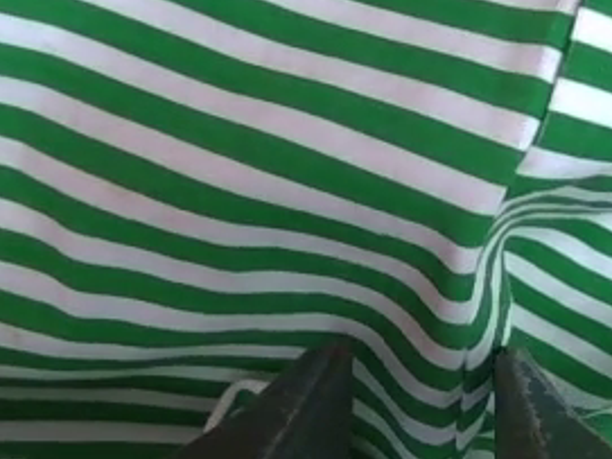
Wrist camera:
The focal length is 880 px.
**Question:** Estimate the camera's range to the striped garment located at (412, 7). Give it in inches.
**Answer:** 5 inches or so.

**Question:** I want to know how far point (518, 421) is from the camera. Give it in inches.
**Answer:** It's 4 inches away.

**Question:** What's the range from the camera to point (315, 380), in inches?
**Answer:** Its depth is about 5 inches.

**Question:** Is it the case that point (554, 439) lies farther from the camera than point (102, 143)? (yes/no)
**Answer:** no

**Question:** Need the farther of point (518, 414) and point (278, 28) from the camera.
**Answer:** Point (278, 28) is further away.

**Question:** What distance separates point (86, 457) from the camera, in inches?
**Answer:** About 6 inches.

